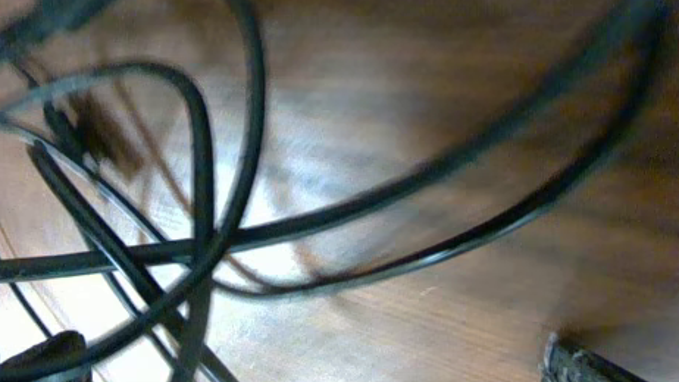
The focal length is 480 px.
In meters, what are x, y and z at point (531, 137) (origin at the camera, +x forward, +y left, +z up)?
(0.086, -0.034, 0.010)

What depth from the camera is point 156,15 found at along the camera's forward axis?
0.405ft

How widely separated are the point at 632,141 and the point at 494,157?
22 mm

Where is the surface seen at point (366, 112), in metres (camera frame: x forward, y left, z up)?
(0.102, -0.006, 0.017)

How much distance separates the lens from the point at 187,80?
12.2cm

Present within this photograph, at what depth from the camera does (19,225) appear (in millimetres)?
235

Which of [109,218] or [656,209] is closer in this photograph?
[656,209]

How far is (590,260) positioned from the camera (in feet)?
0.293

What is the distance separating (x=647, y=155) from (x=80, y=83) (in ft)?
0.524

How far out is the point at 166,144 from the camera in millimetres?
143

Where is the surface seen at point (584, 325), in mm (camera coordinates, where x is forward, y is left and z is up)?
(95, -48, -26)

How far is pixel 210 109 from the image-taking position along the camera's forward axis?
0.127 metres

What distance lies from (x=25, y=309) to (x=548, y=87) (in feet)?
1.041

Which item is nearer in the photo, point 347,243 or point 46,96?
point 347,243

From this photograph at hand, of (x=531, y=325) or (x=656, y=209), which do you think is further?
(x=531, y=325)

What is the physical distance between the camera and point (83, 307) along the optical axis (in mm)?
232

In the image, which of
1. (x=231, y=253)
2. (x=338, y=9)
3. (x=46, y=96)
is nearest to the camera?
(x=338, y=9)

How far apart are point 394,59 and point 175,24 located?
0.205 ft

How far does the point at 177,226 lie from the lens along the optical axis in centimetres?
15.8

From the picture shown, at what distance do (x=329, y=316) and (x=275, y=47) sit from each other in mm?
74

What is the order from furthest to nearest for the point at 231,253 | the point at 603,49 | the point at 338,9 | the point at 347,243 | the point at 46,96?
1. the point at 46,96
2. the point at 231,253
3. the point at 347,243
4. the point at 338,9
5. the point at 603,49

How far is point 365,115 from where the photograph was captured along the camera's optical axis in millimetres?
102
